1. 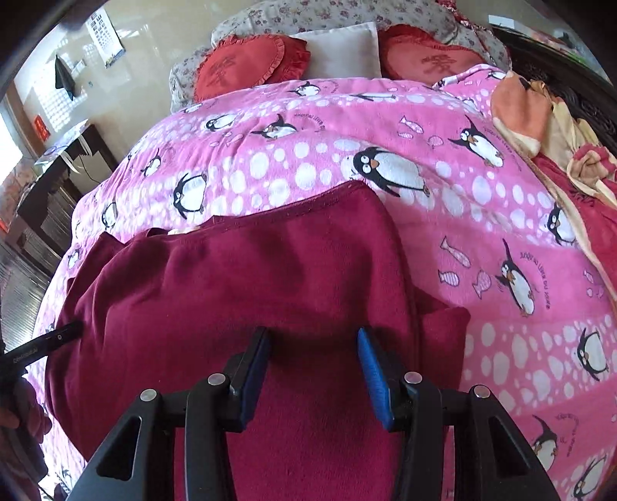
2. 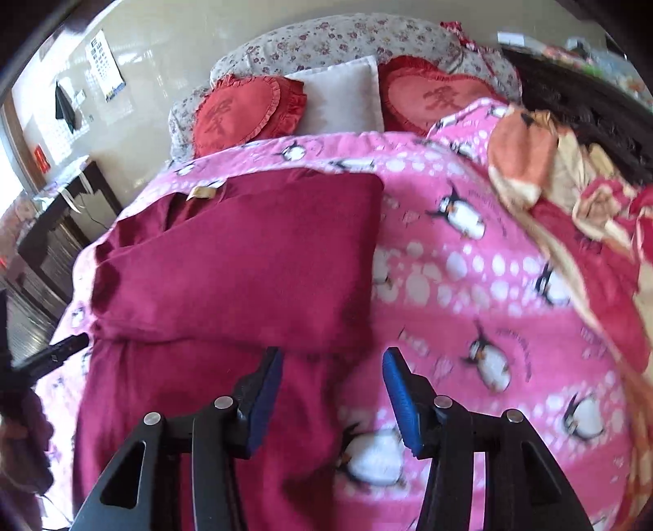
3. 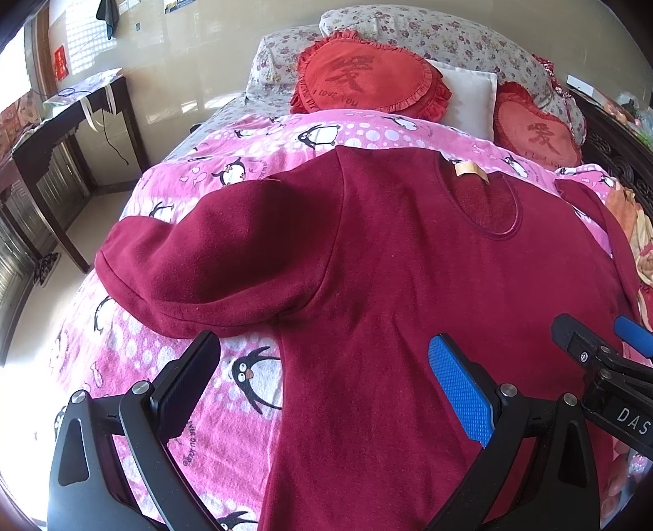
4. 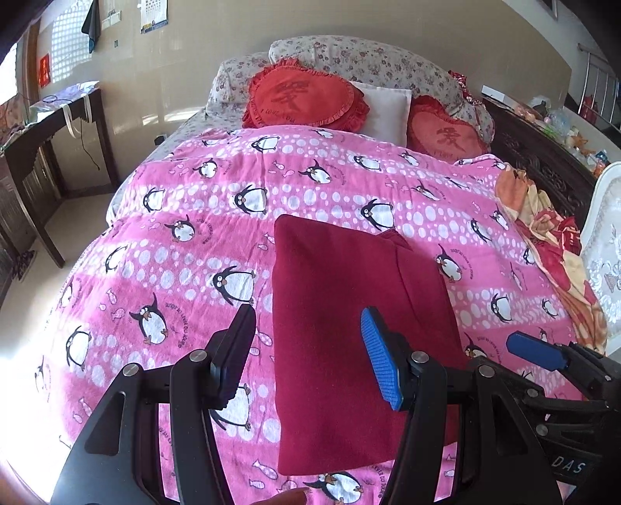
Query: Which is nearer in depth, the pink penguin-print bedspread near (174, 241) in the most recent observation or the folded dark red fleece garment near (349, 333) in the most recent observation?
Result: the folded dark red fleece garment
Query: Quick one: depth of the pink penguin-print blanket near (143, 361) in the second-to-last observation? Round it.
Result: about 16 cm
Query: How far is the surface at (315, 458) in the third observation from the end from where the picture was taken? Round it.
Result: about 13 cm
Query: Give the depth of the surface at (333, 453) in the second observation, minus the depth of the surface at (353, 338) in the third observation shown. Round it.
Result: -6 cm
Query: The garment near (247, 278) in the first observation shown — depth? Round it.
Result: about 14 cm
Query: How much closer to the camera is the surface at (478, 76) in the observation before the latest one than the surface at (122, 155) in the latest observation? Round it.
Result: 67 cm
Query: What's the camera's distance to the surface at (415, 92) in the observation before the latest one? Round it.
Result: about 48 cm
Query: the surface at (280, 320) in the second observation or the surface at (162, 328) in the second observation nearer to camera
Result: the surface at (280, 320) in the second observation
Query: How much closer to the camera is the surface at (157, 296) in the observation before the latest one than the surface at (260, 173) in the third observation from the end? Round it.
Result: 9 cm
